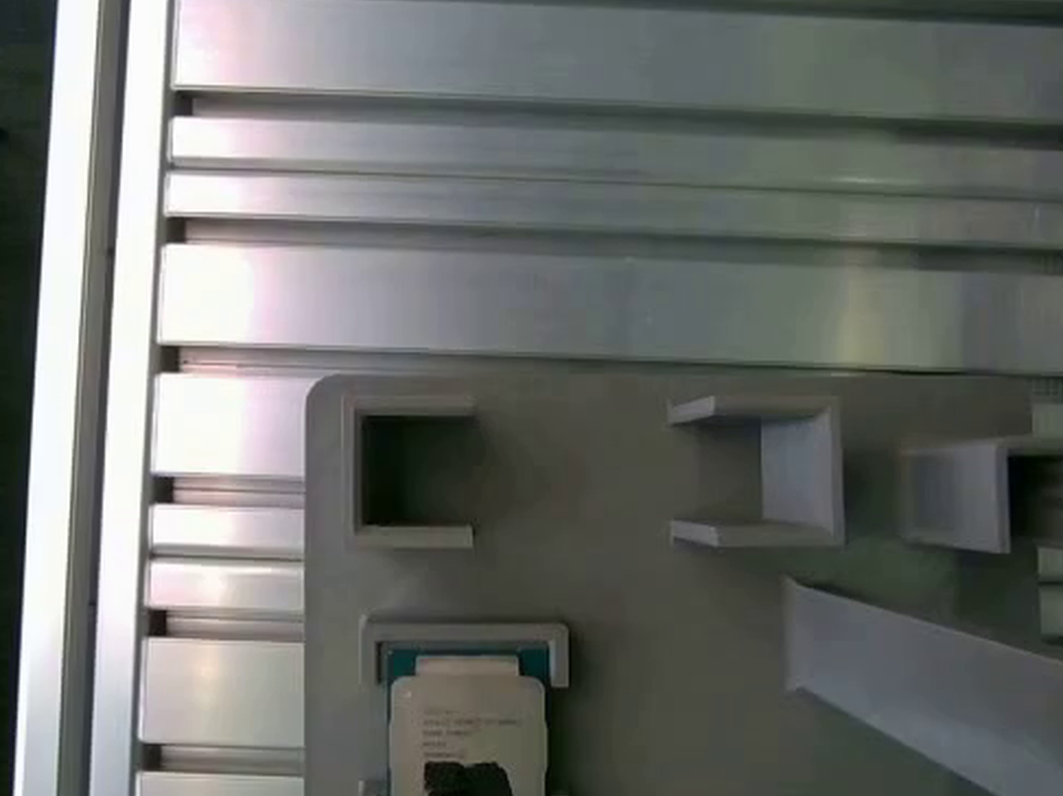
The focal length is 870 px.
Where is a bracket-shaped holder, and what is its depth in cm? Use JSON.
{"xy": [980, 495], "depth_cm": 22.3}
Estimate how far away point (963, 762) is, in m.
0.175
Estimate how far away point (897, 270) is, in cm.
26.5
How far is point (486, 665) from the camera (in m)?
0.238
